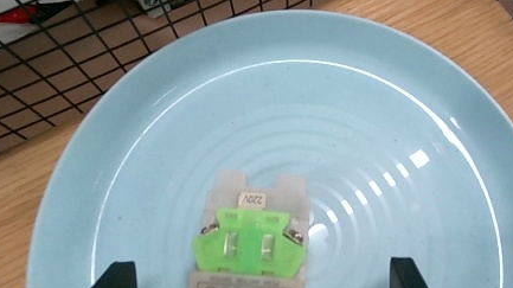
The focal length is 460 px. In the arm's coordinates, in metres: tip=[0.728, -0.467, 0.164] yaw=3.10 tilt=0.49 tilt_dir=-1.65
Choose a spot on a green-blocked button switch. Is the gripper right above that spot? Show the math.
Green-blocked button switch: at (245, 267)
Where the gripper would land: (265, 272)
Error right in the image ~ -0.006 m
Error up in the image ~ 0.001 m
Image right, in the arm's axes = (cos(yaw), sin(yaw)) = (cos(3.10), sin(3.10)) = (-0.999, 0.042)
Image up, in the arm's axes = (-sin(yaw), cos(yaw)) = (-0.042, -0.999)
Move = error right * image right + error up * image up = -0.006 * (-0.999, 0.042) + 0.001 * (-0.042, -0.999) = (0.006, -0.001) m
New position = tip + move = (0.728, -0.467) + (0.006, -0.001) = (0.734, -0.468) m
Length of the move = sqrt(0.006**2 + (-0.001)**2) = 0.006 m
Lined up (within 0.02 m)? 0.006 < 0.02, so yes
